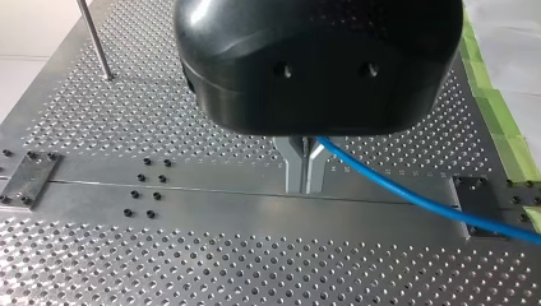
Q1. What distance is the spot at (393,171) from the camera at?
A1. 57.5 centimeters

Q2. camera to the spot at (174,259) distance pls
A2. 47.6 centimeters

Q3. What's the camera depth reading for the spot at (128,55)?
A3. 75.0 centimeters

Q4. Between the spot at (128,55) and the spot at (393,171), how far is it?
A4. 53.9 centimeters

Q5. So how far away from us is the spot at (476,268) in this picture?
A5. 47.7 centimeters

Q6. which one closer to camera, the spot at (232,233) or the spot at (171,82)?
A6. the spot at (232,233)

Q7. Checking: how far is the spot at (476,268) from the spot at (171,82)?
A7. 56.0 centimeters

